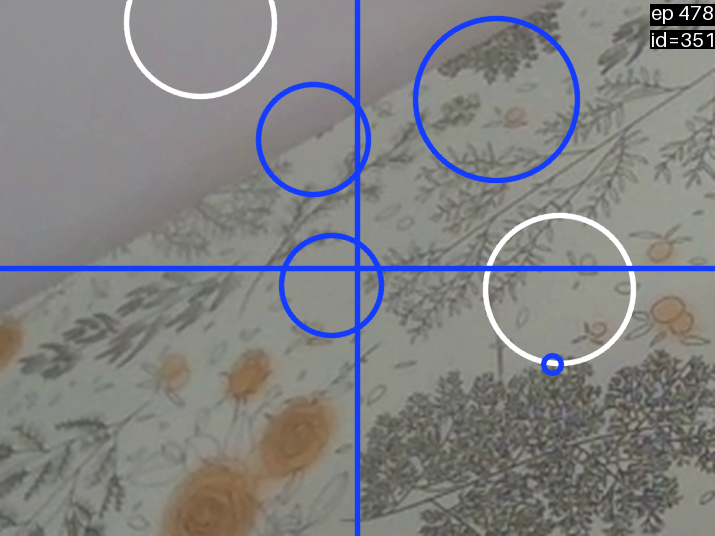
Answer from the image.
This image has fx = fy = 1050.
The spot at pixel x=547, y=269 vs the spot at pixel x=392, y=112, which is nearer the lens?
The spot at pixel x=547, y=269
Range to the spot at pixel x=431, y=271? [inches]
About 15.5 inches
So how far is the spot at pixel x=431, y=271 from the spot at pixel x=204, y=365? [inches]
About 3.9 inches
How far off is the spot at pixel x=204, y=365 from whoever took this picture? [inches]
About 16.7 inches
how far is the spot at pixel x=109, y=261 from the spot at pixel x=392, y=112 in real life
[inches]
About 5.6 inches
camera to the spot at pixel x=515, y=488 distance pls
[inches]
About 12.9 inches
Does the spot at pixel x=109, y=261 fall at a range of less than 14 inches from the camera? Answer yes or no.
No
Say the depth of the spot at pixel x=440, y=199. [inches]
About 16.2 inches
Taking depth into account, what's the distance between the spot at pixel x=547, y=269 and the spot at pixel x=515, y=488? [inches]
About 3.3 inches
